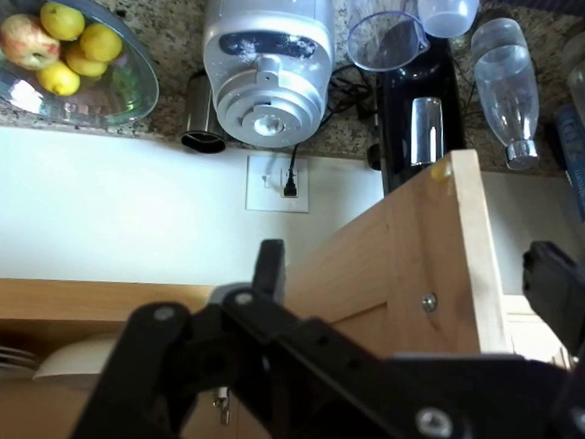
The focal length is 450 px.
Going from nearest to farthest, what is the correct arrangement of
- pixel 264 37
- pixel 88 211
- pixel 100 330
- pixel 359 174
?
pixel 100 330, pixel 264 37, pixel 88 211, pixel 359 174

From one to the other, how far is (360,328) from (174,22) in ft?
2.31

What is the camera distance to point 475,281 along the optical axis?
169 mm

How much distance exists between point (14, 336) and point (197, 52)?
0.55 m

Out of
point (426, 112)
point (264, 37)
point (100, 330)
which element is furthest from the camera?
point (426, 112)

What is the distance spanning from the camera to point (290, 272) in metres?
0.35

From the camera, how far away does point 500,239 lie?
0.95 metres

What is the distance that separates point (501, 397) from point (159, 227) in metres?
0.82

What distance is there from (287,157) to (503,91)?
43.7cm

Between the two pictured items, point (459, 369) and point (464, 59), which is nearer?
point (459, 369)

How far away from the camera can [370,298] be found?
0.23m

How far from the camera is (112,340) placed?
0.52 metres

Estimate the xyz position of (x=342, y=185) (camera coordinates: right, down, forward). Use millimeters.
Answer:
(106, -73, 938)

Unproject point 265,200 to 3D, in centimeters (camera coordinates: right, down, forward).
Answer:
(-5.3, -3.8, 90.0)

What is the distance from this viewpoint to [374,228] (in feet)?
0.78

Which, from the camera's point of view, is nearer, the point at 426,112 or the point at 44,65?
the point at 426,112

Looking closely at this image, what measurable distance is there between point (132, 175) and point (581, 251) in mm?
964

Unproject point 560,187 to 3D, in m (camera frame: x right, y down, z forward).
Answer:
(0.643, -0.077, 1.028)

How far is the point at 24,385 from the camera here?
24.63 inches

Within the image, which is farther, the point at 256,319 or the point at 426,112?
the point at 426,112

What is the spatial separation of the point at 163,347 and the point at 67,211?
2.737ft

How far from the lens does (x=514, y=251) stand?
0.94 metres

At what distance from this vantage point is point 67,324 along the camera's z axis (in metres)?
0.48
